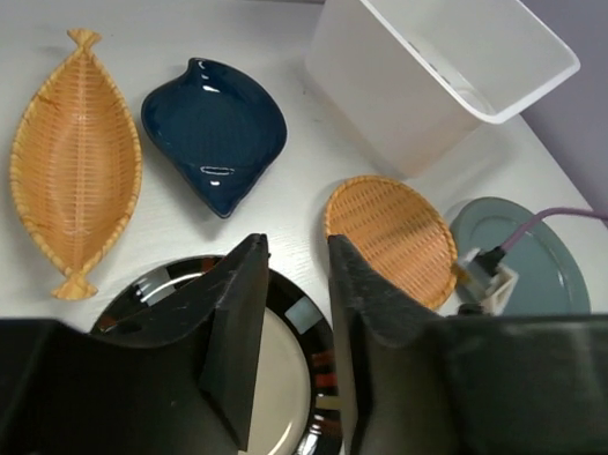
Prompt: If the image were mistakenly rotated a full 360 degrees, which side of centre would the woven plate at <403, 238> land on, right or left?
A) right
B) left
Response: A

Prompt: If the wrist turned the camera toward the woven plate at <403, 238>, would it be turning right or left?
A) right
B) left
Response: A

